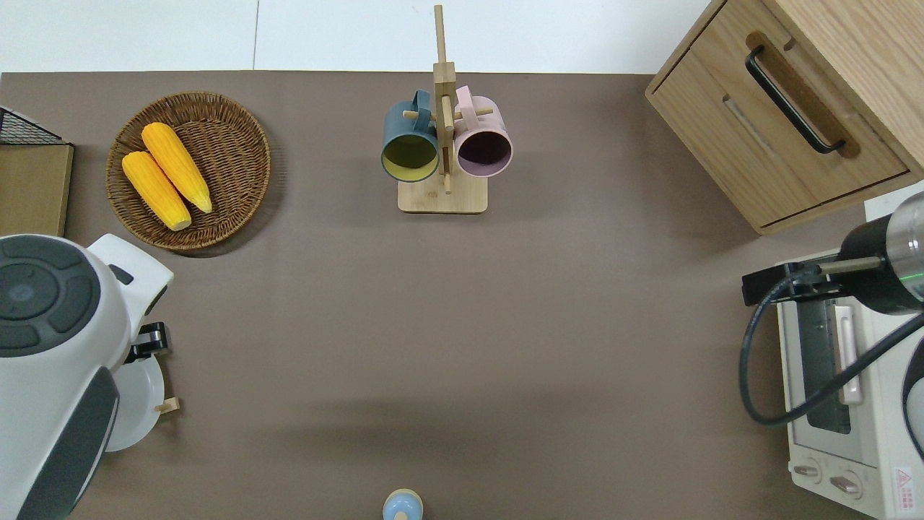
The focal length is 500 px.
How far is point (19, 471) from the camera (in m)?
0.265
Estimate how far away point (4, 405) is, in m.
0.258
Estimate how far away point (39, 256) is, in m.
0.272
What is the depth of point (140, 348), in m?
0.532
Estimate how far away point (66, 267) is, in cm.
27.7
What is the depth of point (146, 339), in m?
0.493
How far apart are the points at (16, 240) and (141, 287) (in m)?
0.151
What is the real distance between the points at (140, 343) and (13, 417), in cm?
24.9
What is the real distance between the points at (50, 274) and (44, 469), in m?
0.106
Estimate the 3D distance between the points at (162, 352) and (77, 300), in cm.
29.8
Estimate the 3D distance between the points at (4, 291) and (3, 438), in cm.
7.6
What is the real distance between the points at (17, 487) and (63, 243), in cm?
13.2
